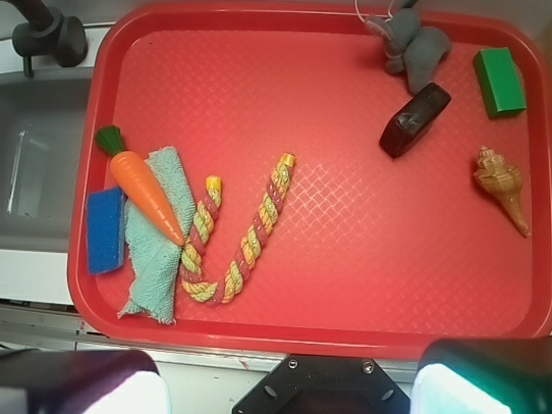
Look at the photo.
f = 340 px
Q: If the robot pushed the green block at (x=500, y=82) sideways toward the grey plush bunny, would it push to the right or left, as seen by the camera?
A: left
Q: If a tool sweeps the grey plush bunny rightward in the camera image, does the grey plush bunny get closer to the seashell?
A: yes
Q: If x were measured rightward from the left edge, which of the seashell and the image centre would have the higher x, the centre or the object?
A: the object
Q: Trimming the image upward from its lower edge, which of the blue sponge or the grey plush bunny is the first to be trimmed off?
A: the blue sponge
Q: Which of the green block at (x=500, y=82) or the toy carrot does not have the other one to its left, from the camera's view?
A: the toy carrot
